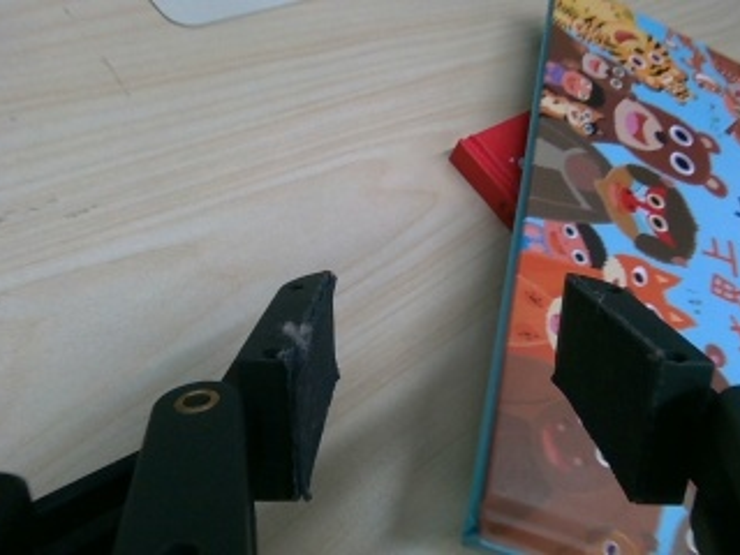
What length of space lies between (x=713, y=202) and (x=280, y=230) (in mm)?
168

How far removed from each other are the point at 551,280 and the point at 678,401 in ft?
0.27

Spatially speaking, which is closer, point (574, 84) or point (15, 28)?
point (15, 28)

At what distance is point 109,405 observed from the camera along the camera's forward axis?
0.423 feet

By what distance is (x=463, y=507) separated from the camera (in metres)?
0.14

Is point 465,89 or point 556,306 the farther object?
point 465,89

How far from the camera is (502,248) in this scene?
0.19 metres

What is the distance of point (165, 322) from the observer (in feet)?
0.47

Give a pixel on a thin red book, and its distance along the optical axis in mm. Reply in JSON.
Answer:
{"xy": [493, 163], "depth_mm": 193}

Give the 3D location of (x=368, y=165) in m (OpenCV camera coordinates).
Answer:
(0.000, -0.042, 0.189)

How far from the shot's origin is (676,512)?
10.4cm

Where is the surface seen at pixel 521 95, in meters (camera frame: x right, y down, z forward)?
(0.073, -0.087, 0.236)

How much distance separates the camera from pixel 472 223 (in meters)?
0.19

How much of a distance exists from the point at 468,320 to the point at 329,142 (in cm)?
8.4

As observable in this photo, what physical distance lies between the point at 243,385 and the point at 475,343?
0.11 meters

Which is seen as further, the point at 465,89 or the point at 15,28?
the point at 465,89

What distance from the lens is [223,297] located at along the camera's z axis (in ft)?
0.49

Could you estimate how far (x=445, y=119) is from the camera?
0.699ft
